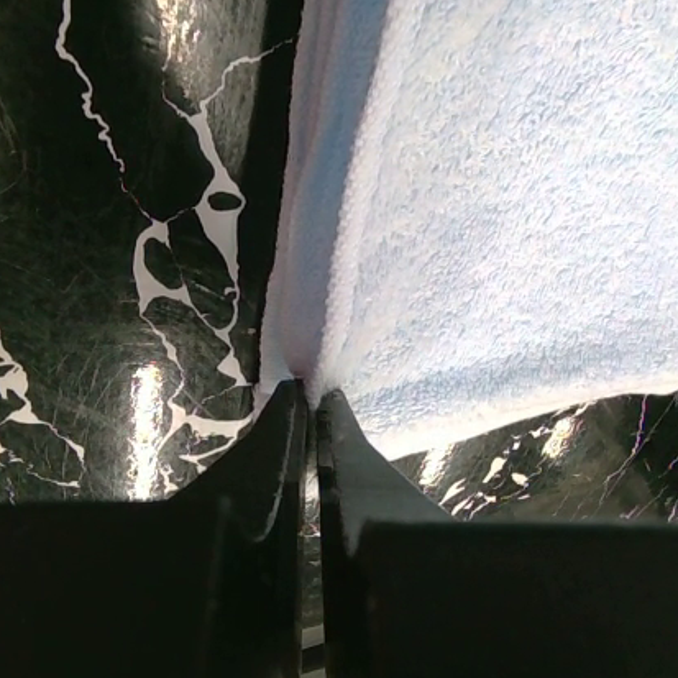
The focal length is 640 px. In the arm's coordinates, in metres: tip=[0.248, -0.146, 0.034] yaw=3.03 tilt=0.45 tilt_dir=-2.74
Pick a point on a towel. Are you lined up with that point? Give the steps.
Towel: at (567, 181)
Where the gripper would land: (287, 353)
Offset right in the picture ~ 0.073 m
Offset up in the picture ~ 0.037 m
Picture right, in the arm's axes = (cos(yaw), sin(yaw)) = (cos(3.03), sin(3.03)) = (-0.994, 0.111)
Picture up, in the arm's axes = (-sin(yaw), cos(yaw)) = (-0.111, -0.994)
Move = offset right * picture right + offset up * picture up = 0.073 * (-0.994, 0.111) + 0.037 * (-0.111, -0.994) = (-0.077, -0.029) m
Goal = tip + move = (0.248, -0.146) + (-0.077, -0.029) = (0.171, -0.175) m
Length of the move = sqrt((-0.077)**2 + (-0.029)**2) = 0.082 m
Lined up (within 0.02 m)? 0.082 >= 0.02, so no
